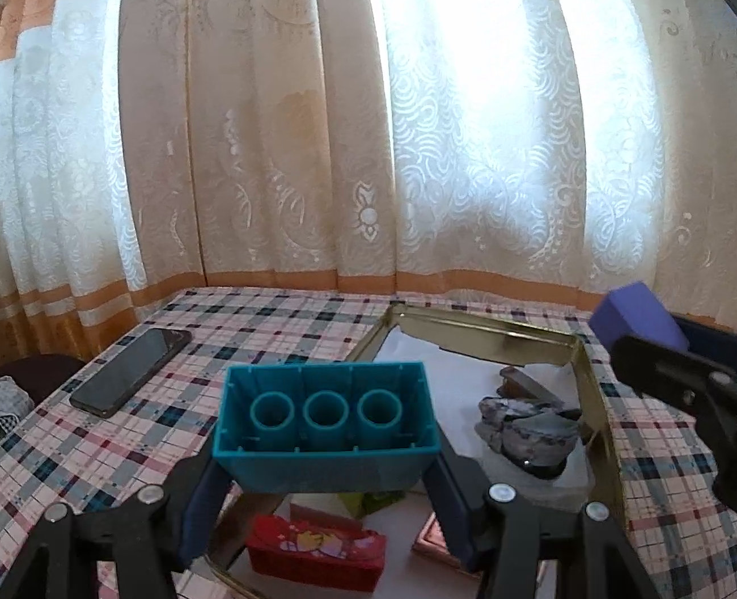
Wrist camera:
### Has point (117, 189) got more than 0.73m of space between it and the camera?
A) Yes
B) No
B

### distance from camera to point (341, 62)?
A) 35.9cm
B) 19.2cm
A

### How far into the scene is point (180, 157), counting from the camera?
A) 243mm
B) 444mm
B

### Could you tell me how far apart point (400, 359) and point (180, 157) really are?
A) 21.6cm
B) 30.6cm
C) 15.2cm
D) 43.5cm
D

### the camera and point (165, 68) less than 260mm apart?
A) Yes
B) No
B

